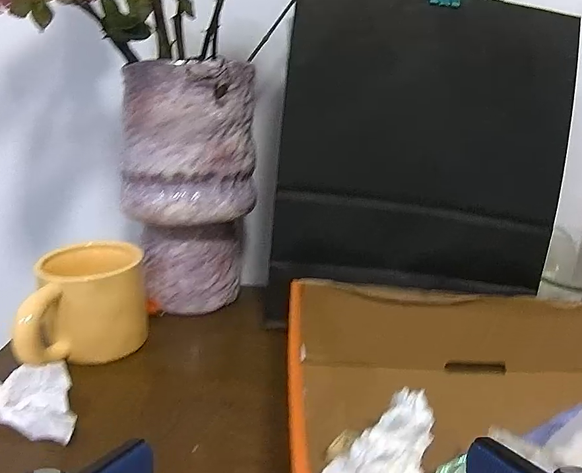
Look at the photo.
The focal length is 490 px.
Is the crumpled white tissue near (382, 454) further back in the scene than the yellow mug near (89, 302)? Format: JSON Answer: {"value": false}
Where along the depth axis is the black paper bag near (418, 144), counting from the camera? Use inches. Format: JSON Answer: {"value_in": 16.1}
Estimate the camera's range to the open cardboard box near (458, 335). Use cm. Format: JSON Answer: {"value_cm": 38.8}
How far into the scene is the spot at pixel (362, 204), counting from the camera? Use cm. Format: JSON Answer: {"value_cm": 42.5}
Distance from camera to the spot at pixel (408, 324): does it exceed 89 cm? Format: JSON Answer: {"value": false}
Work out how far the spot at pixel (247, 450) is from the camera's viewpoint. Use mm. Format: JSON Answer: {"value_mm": 288}
